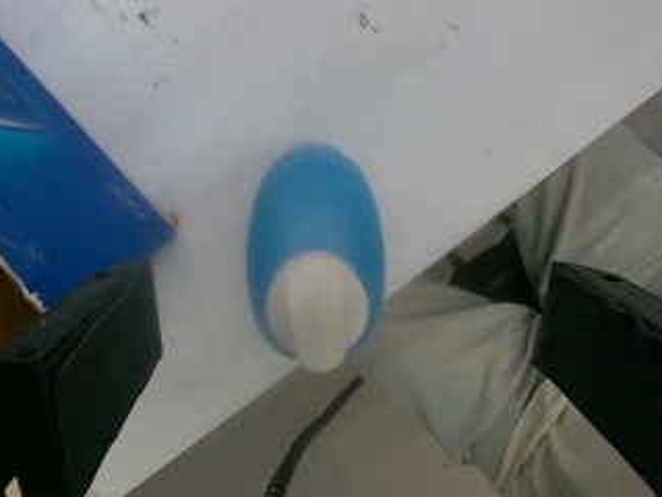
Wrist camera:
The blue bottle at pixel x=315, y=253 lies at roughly 14.9 centimetres from the camera.
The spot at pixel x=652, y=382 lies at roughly 7.2 centimetres from the camera.
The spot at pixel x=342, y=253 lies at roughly 15.4 centimetres from the camera.
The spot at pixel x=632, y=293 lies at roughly 8.2 centimetres from the camera.
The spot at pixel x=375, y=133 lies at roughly 31.4 centimetres from the camera.
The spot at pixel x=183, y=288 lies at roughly 33.2 centimetres from the camera.
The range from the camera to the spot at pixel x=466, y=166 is 32.3 centimetres.
